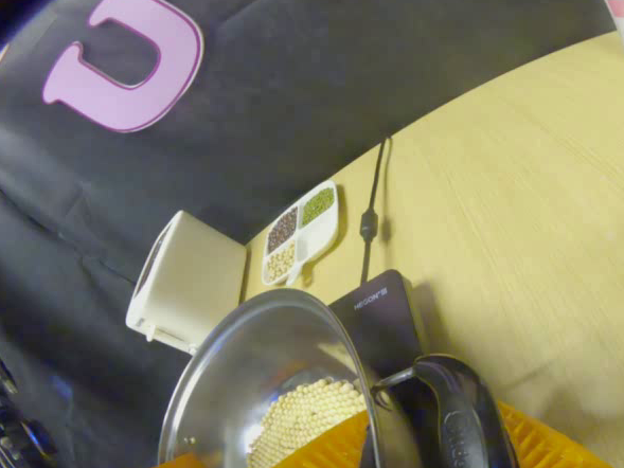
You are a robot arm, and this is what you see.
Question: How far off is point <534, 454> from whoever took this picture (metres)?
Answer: I'd estimate 0.067 metres.

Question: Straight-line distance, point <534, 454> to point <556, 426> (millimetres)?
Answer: I'd say 122 millimetres.

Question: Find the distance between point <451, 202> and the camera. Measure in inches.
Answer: Approximately 13.1 inches.

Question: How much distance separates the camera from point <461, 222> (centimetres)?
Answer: It's roughly 30.7 centimetres from the lens.

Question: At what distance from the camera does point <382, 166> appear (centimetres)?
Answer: Its depth is about 47.7 centimetres.

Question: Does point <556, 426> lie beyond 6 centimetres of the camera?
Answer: Yes.

